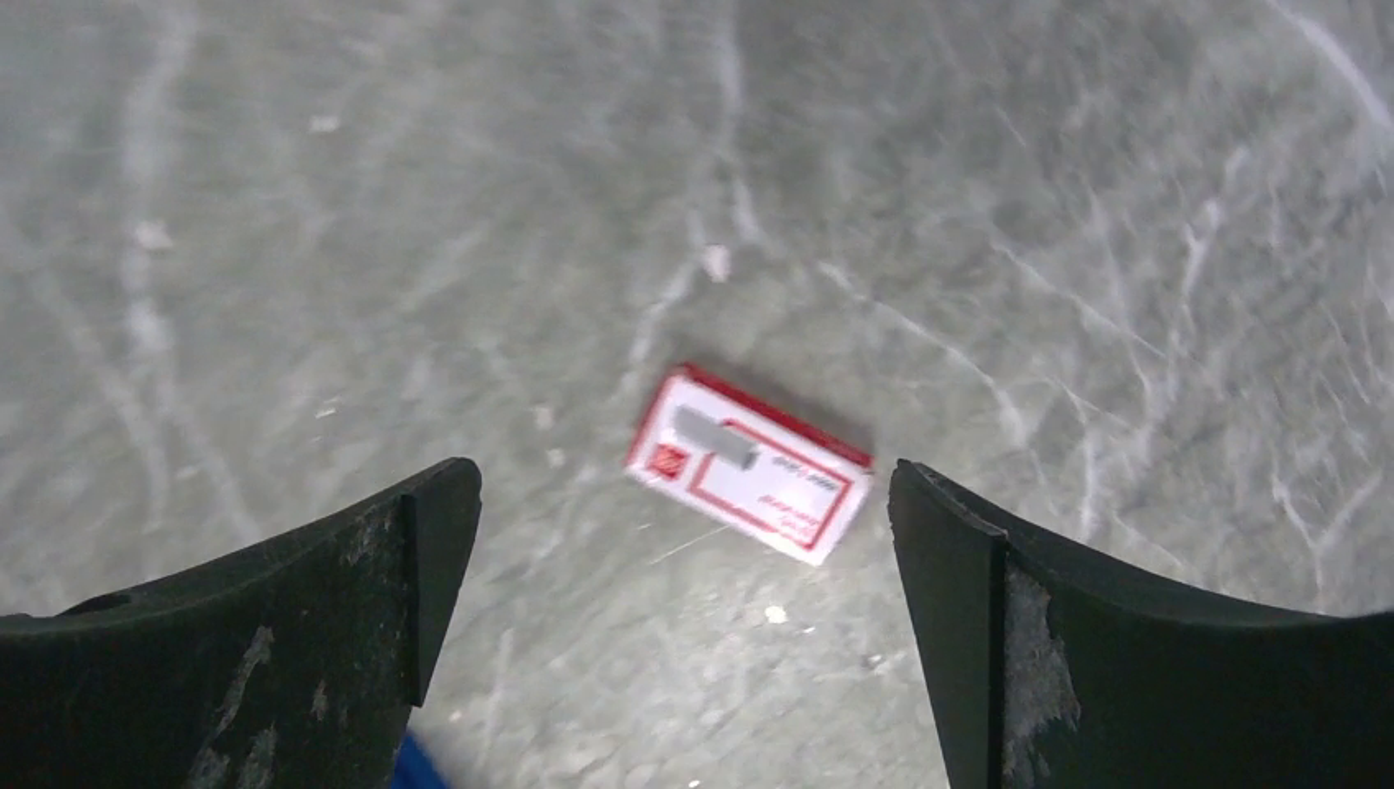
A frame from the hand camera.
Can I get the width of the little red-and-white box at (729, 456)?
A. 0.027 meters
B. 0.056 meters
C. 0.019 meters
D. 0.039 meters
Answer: D
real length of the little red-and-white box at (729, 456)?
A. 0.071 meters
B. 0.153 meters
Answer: A
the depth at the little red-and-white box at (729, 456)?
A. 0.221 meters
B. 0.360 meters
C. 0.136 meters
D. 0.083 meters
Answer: A
